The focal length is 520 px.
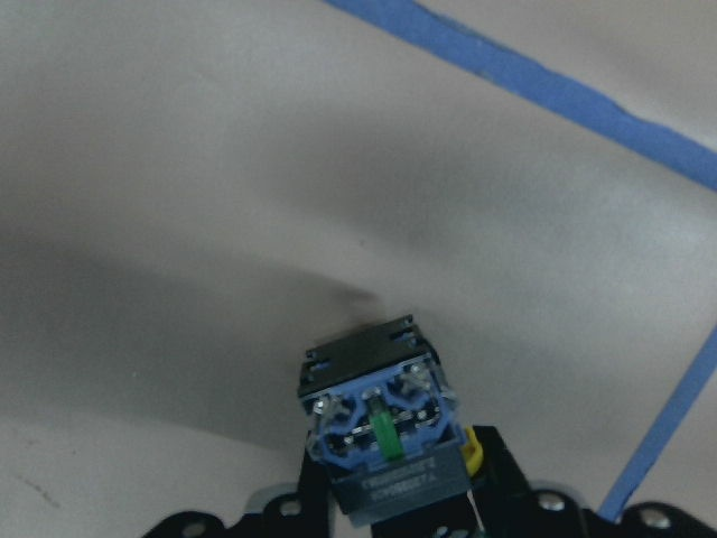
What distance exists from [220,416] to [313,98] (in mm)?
94

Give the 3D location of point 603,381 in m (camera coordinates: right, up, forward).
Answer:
(0.076, -0.035, 0.163)

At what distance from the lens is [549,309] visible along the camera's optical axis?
154mm

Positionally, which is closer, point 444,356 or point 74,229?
point 74,229

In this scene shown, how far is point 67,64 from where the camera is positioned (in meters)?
0.122

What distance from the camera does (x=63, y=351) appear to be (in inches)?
5.63

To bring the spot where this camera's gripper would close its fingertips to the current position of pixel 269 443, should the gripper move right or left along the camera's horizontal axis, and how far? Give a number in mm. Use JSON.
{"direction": "left", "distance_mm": 40}

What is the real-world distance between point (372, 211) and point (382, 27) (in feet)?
0.149

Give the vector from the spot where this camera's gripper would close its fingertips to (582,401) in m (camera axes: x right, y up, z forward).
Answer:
(0.057, 0.016, 0.005)

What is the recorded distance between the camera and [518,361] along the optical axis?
0.158 meters

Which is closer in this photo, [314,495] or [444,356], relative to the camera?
[314,495]

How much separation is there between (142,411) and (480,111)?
12.6cm

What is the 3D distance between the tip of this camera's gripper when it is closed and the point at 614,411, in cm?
7.0

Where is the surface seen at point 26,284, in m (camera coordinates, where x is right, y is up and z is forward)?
(-0.088, -0.003, 0.137)

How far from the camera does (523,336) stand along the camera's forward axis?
156 millimetres

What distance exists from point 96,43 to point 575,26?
117 millimetres

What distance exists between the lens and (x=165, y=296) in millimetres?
141

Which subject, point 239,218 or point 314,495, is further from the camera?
point 239,218

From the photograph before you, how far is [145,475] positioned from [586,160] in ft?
0.516

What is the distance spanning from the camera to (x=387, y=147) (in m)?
0.136

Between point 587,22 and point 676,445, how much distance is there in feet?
0.451

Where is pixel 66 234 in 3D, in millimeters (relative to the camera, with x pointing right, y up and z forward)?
(-76, 9, 134)

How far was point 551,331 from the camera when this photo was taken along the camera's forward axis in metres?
0.156

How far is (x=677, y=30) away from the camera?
0.440 ft
